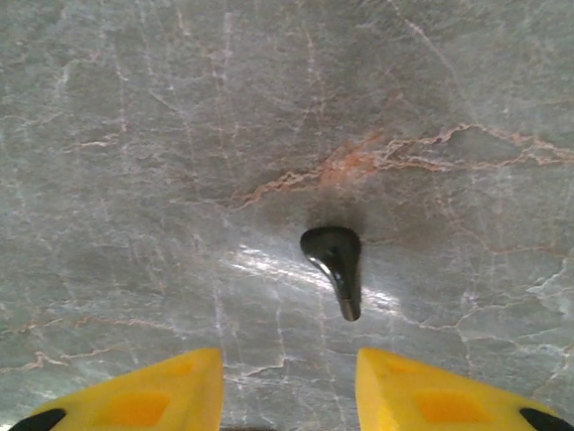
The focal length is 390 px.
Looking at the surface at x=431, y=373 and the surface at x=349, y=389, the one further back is the surface at x=349, y=389.
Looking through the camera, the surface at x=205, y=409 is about 7.6cm away.
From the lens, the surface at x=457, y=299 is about 11.3cm away.
